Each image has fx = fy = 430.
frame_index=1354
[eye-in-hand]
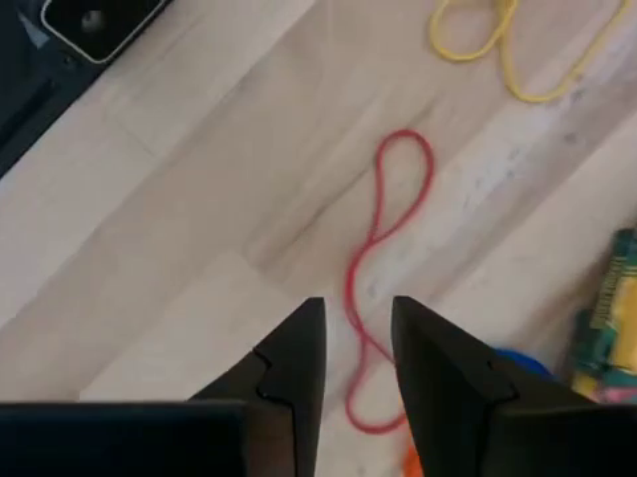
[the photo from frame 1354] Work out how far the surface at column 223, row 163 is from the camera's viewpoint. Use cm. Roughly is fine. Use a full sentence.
Looking through the camera, the surface at column 223, row 163 is about 19 centimeters away.
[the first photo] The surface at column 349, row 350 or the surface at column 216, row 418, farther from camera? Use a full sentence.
Of the two, the surface at column 349, row 350 and the surface at column 216, row 418, the farther is the surface at column 349, row 350.
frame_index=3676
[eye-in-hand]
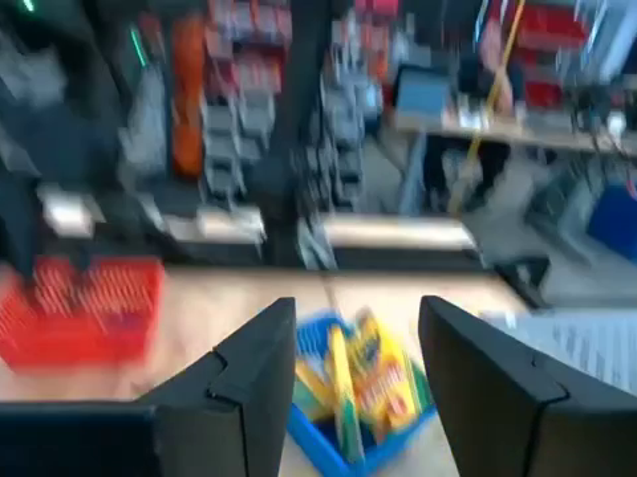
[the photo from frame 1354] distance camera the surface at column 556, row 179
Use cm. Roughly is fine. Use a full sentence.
The surface at column 556, row 179 appears at a camera distance of 20 centimeters.
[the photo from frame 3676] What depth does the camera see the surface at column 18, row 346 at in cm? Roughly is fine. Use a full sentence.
Looking through the camera, the surface at column 18, row 346 is about 39 centimeters away.
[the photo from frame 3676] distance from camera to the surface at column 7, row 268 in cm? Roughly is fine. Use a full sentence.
The range from the camera to the surface at column 7, row 268 is 54 centimeters.
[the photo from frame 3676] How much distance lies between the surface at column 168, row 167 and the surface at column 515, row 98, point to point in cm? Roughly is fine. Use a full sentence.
The estimated distance from the surface at column 515, row 98 to the surface at column 168, row 167 is 215 centimeters.
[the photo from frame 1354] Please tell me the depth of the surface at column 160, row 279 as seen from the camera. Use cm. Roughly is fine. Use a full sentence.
In camera coordinates, the surface at column 160, row 279 has a depth of 20 centimeters.
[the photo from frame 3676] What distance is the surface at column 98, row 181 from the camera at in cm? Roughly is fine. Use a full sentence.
The distance between the lens and the surface at column 98, row 181 is 31 centimeters.
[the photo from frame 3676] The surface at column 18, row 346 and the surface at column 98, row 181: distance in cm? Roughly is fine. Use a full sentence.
Taking depth into account, the surface at column 18, row 346 and the surface at column 98, row 181 are 21 centimeters apart.
